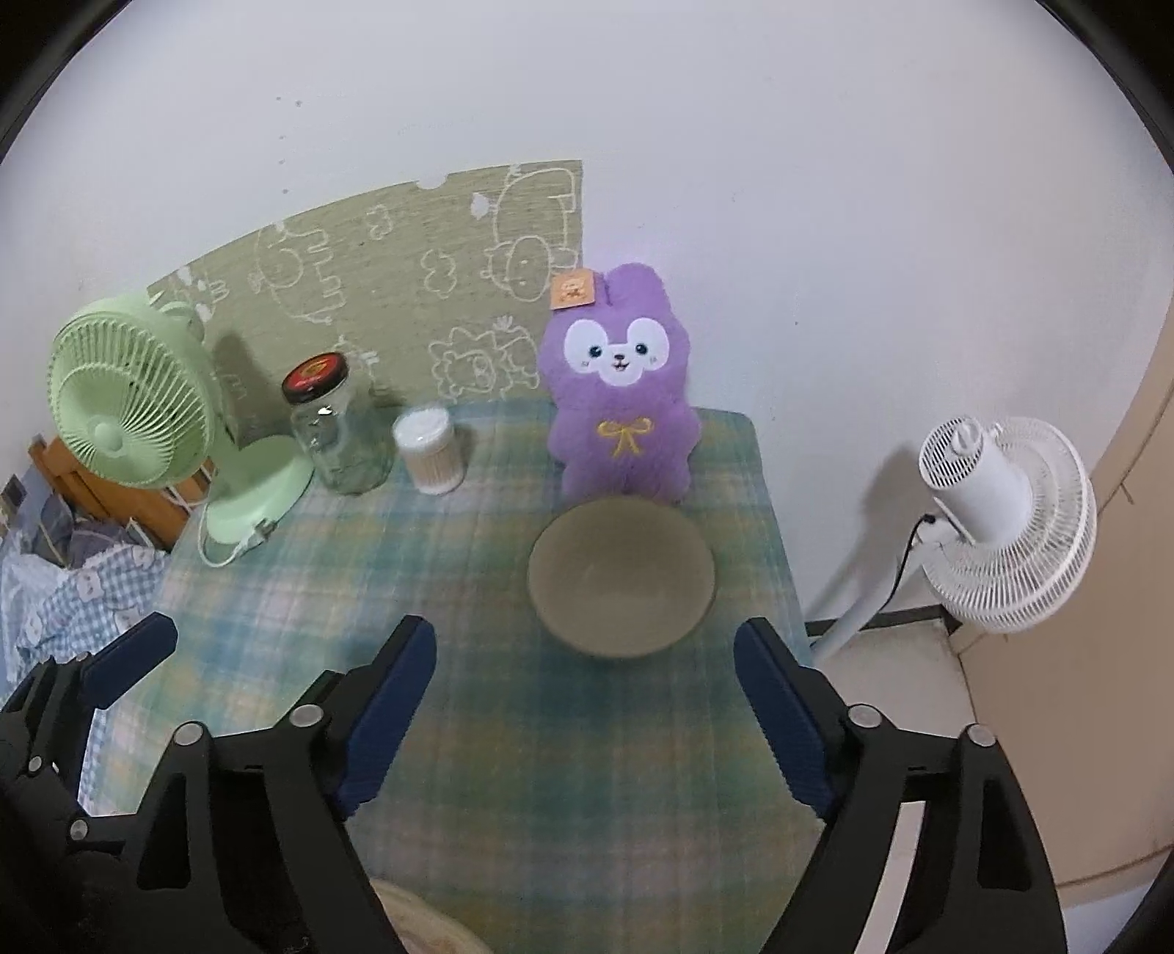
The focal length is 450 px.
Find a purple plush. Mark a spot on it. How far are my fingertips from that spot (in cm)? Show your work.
Where the fingertips would meet: pixel (587, 628), depth: about 12.9 cm
Purple plush: pixel (624, 397), depth: about 36.5 cm
Ahead = object depth - fingertip depth = 36.5 - 12.9 = 23.6 cm
Right of the fingertips: about 3.2 cm
Down from the fingertips: about -12.4 cm
Distance = sqrt(ahead^2 + right^2 + down^2) = sqrt(23.6^2 + 3.2^2 + (-12.4)^2) = 26.9 cm
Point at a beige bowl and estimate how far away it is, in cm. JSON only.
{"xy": [621, 580], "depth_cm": 33.2}
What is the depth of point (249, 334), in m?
0.426
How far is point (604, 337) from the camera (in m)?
0.365
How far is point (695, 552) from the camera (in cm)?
30.2
